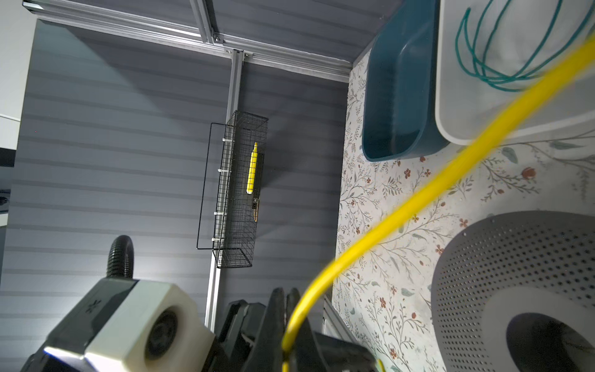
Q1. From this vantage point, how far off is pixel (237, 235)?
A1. ~66.0 cm

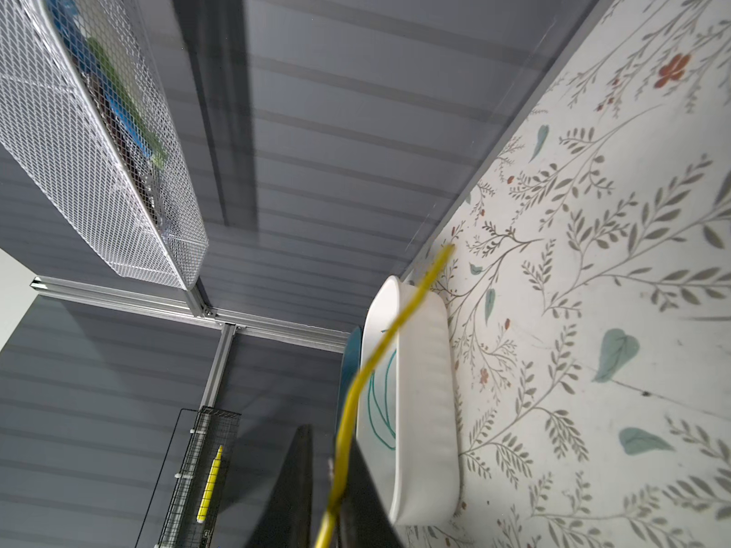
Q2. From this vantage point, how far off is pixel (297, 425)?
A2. ~81.7 cm

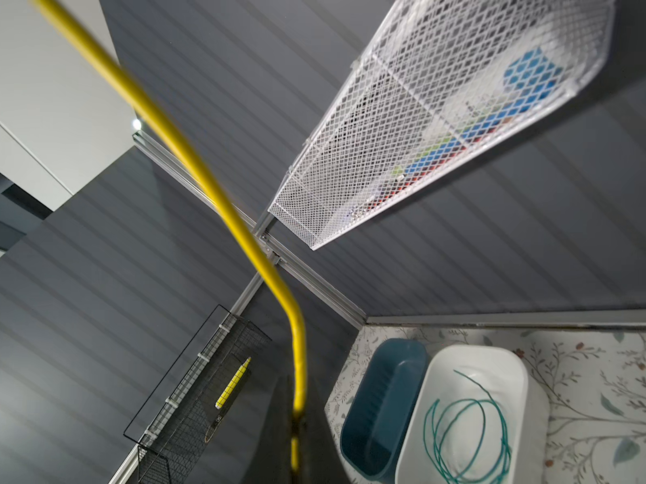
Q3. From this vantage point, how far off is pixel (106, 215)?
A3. ~72.9 cm

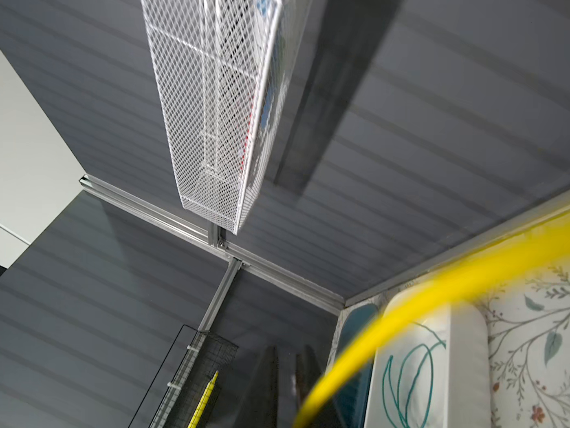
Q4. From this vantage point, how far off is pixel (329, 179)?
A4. ~48.7 cm

